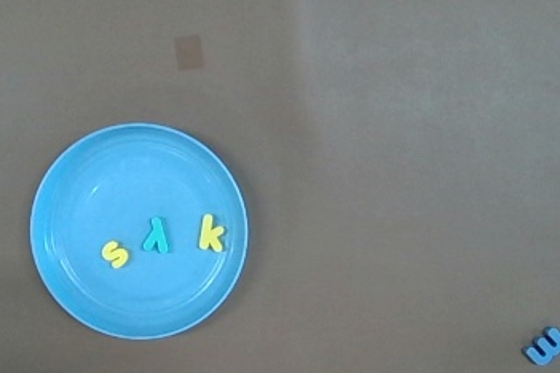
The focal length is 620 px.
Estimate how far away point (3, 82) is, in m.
0.569
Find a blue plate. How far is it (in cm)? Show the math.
Location: (123, 176)
Endpoints: (62, 154), (216, 309)
Size in the image = sqrt((216 - 62)**2 + (309 - 154)**2) = 218 px
Actual size ~ 19.9 cm
Distance from the camera = focal length * actual size / size in the image = 620 * 19.9 / 218 = 56.6 cm
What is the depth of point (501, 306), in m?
0.591
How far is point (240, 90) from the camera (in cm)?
56.8
